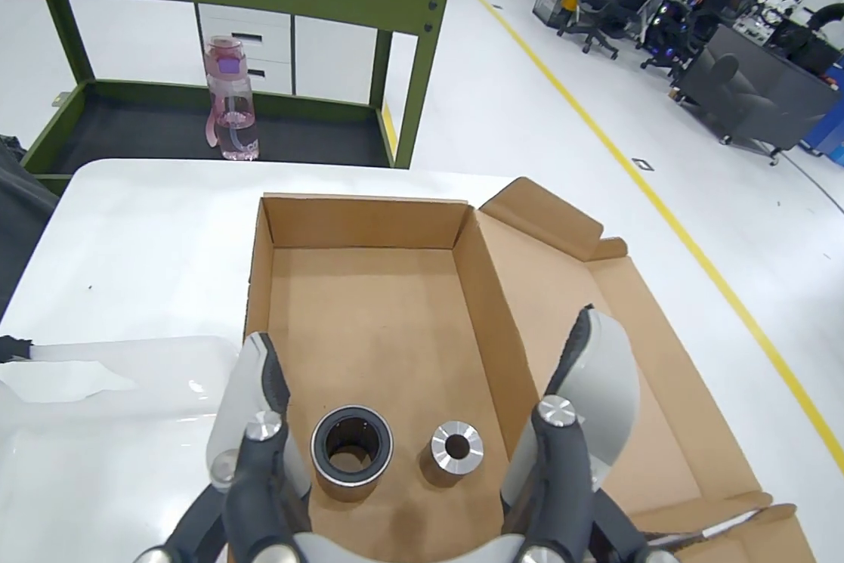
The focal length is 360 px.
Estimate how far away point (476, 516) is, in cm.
28.3
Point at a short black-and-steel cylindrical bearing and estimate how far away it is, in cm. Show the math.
Location: (352, 430)
Edge pixels: (314, 429), (383, 472)
Size in pixels = √((383 − 314)² + (472 − 429)²) = 81 px
True size ≈ 5.1 cm
Depth = focal length × true size / size in pixels = 360 × 5.1 / 81 = 22.7 cm
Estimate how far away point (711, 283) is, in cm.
155.9
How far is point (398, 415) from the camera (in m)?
0.316
